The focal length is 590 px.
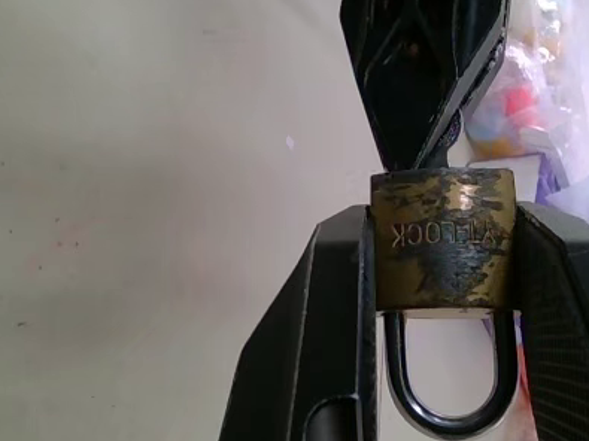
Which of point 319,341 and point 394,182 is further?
point 394,182

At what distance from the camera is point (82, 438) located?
16.4cm

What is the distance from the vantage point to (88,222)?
175 millimetres

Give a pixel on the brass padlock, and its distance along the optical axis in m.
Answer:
(443, 236), 0.090 m

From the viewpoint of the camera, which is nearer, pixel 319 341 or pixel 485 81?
pixel 319 341

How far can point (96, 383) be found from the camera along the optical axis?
169mm

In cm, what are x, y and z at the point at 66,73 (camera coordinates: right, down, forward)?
(-6.6, -4.3, 17.4)

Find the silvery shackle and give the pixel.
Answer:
(451,389)

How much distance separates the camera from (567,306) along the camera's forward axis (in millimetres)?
67

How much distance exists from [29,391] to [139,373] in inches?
1.39

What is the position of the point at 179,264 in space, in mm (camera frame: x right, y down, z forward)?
(-38, 15, 202)

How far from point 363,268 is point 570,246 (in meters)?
0.027

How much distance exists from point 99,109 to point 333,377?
5.75 inches

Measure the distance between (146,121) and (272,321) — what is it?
0.143 metres

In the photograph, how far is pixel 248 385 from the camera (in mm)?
63

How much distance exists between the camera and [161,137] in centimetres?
20.4

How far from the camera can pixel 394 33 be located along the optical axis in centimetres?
9.6

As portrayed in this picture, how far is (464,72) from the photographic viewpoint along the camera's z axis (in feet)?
0.314

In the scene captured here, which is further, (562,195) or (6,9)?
(562,195)
